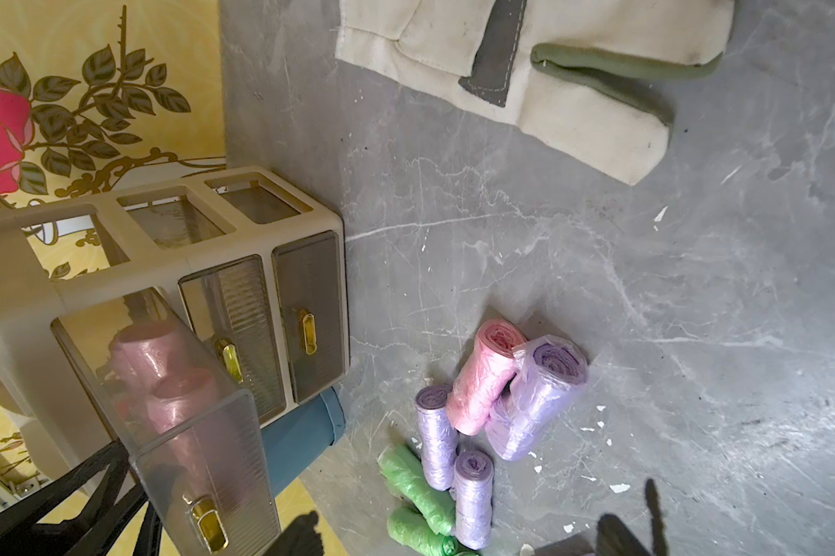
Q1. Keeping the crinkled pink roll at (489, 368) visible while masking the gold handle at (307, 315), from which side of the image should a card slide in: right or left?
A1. left

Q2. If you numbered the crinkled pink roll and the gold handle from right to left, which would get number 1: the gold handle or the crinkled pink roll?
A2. the crinkled pink roll

